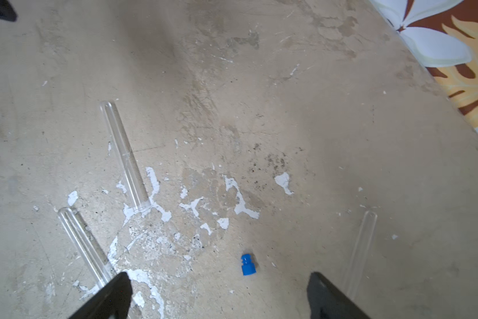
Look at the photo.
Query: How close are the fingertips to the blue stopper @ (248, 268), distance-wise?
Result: Approximately 145 mm.
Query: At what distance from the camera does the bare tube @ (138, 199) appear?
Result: Approximately 248 mm.
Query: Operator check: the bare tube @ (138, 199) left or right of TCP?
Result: Left.
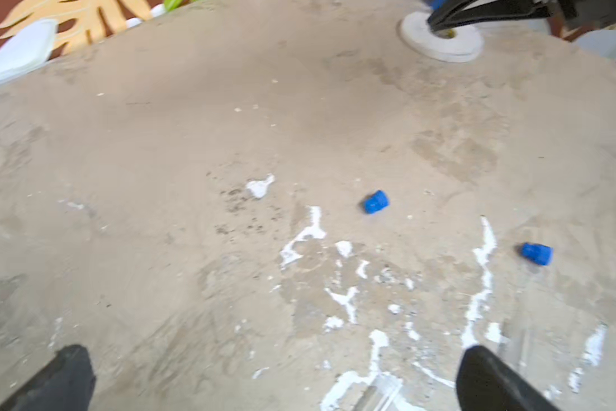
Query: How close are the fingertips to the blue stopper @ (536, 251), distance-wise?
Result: Approximately 328 mm.
